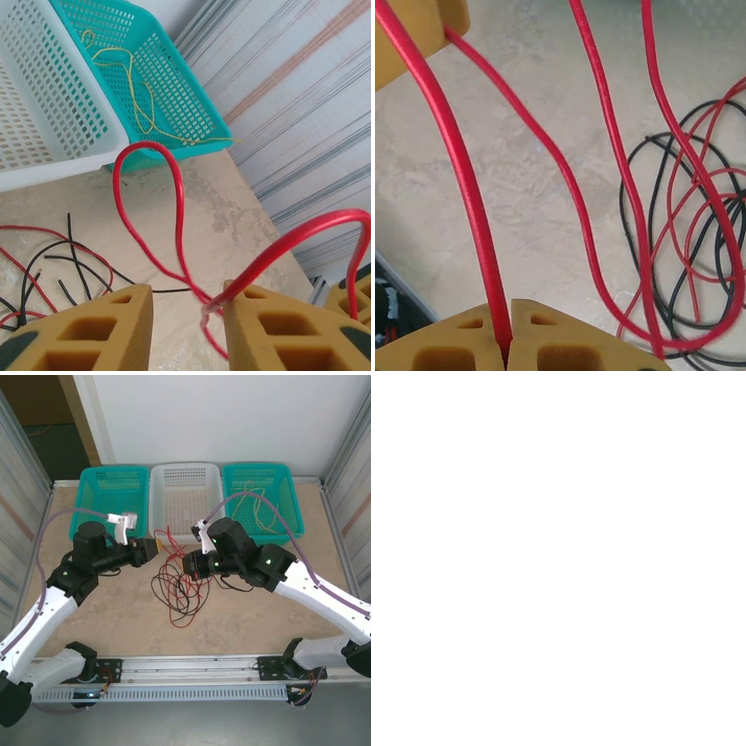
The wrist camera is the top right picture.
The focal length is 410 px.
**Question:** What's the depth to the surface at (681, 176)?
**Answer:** 14.0 inches

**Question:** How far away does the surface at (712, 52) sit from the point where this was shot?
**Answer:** 14.5 inches

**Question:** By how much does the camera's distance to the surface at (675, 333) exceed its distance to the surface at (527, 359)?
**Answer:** 10.3 inches

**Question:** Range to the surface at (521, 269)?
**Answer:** 15.9 inches

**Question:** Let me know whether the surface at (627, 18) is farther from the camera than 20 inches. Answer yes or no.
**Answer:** no

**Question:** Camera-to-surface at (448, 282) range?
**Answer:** 17.4 inches

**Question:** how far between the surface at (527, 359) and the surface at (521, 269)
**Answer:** 13.5 inches

